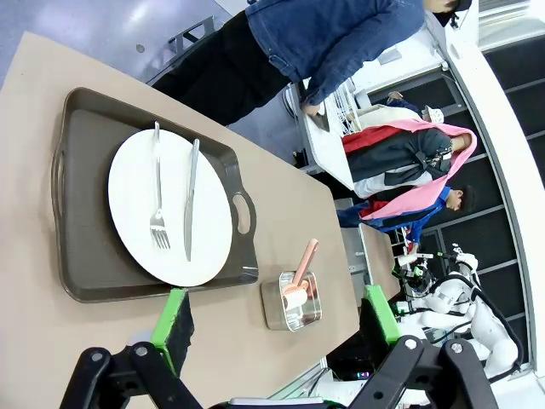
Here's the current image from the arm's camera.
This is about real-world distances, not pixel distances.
- Euclidean the spot at pixel (371, 215)–the spot at pixel (119, 76): 1.9 m
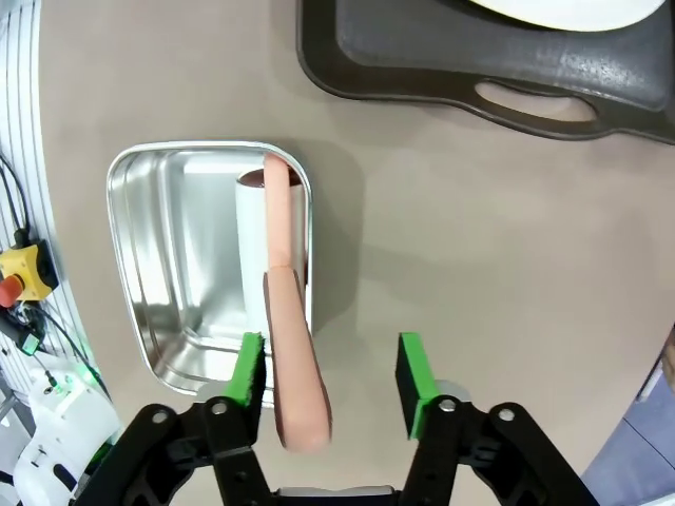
- Euclidean the spot at pixel (609, 339)–the spot at pixel (364, 396): 0.2 m
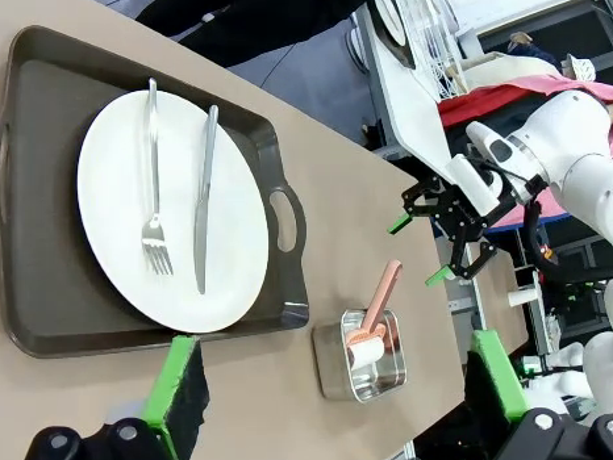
- Euclidean the spot at pixel (368, 100)–the spot at pixel (58, 300): 3.4 m
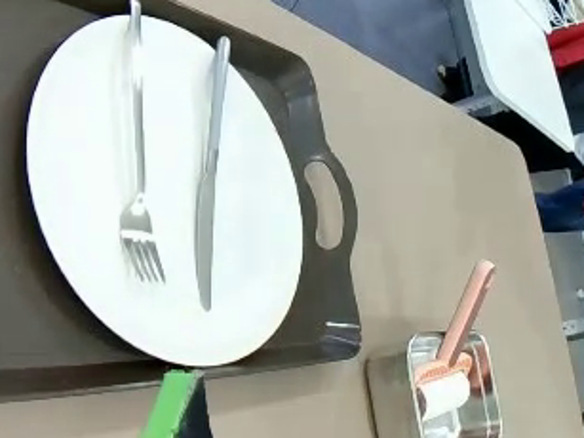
- Euclidean the spot at pixel (269, 404)–the spot at pixel (311, 174): 0.2 m
